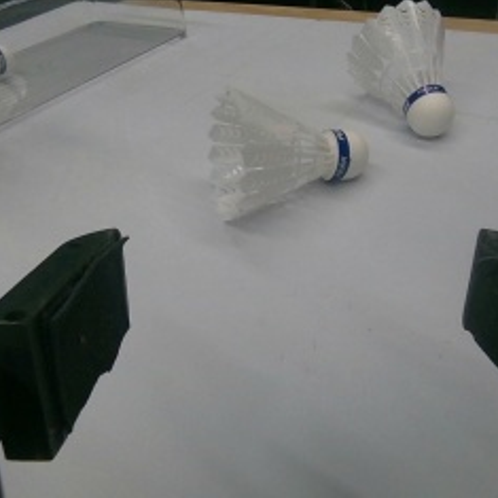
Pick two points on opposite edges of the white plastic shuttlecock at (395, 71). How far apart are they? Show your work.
Real size ≈ 5.2 cm
Edge pixels: (355, 76), (442, 66)
Size in the image = sqrt((442 - 355)^2 + (76 - 66)^2) = 88 px
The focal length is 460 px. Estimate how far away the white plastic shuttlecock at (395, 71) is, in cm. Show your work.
Depth = focal length * real size / size in the image = 460 * 5.2 / 88 = 27.2 cm
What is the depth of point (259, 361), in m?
0.167
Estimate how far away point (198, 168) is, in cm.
27.1
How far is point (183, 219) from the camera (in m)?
0.235
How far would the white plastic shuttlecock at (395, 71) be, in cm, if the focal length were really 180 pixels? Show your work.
Depth = focal length * real size / size in the image = 180 * 5.2 / 88 = 10.6 cm
